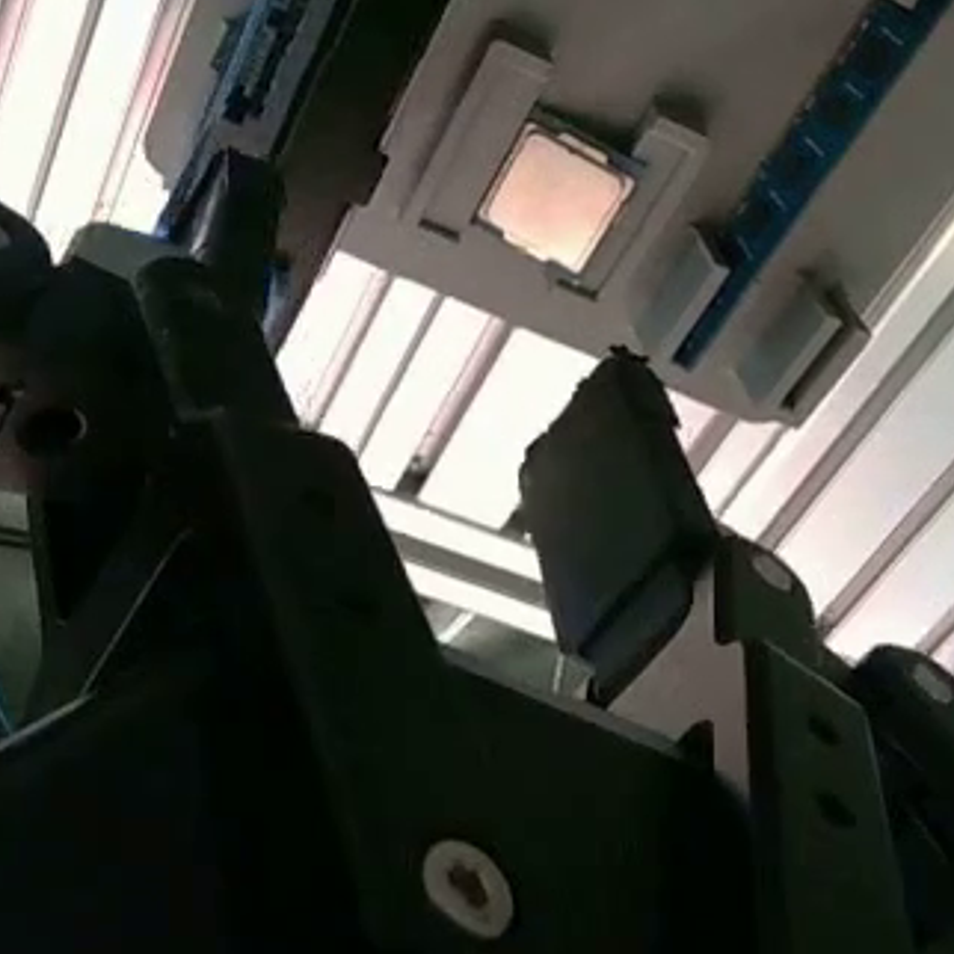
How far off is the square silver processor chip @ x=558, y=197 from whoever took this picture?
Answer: approx. 0.313 meters
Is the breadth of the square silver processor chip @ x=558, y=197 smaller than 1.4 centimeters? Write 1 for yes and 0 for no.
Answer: 0
